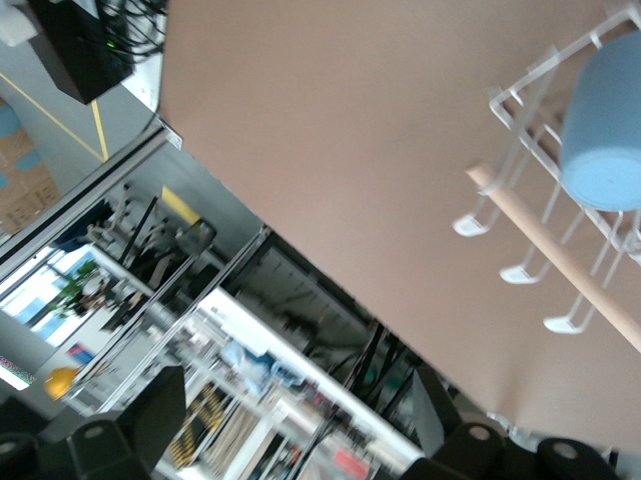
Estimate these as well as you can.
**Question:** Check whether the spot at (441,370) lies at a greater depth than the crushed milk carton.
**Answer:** This photo doesn't show any crushed milk carton.

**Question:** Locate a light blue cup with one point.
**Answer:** (601,131)

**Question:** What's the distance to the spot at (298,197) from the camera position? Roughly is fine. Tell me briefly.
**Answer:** 760 mm from the camera.

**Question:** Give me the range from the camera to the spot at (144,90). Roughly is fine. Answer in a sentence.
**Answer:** That's 777 mm.

